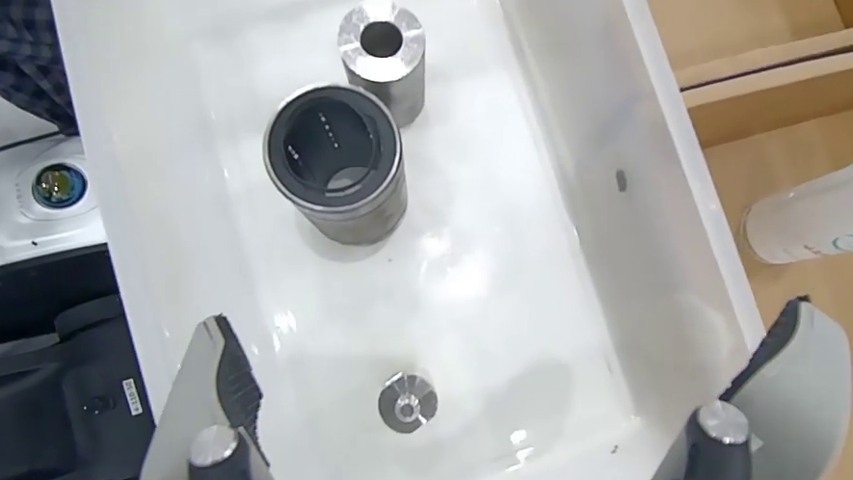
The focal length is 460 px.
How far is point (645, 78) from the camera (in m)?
0.164
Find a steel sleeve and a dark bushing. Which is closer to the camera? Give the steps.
Steel sleeve: at (384, 52), depth ≈ 20.4 cm
Dark bushing: at (335, 168), depth ≈ 23.5 cm
Comparison: 20.4 < 23.5
Closer: steel sleeve
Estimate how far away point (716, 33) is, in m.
0.268
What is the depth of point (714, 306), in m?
0.166
